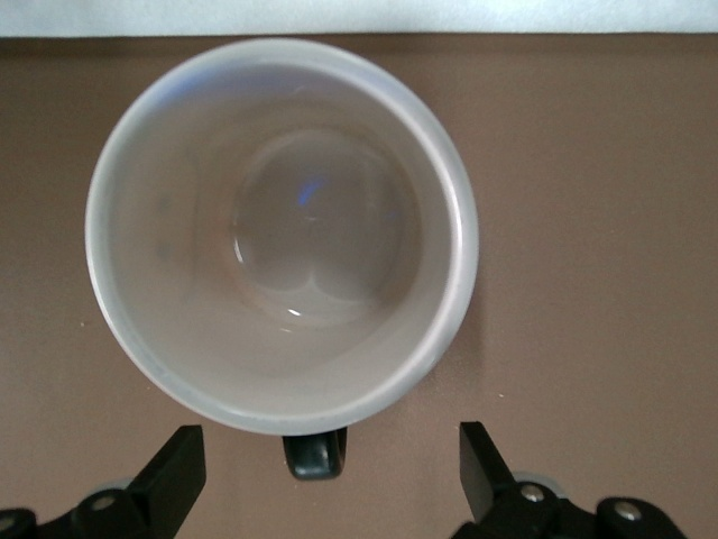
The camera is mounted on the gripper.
Wider than 0.043 m? I mean the cup. True or false?
Answer: True.
Let me know the depth of the cup. I need it in meters.
Answer: ~0.191 m.
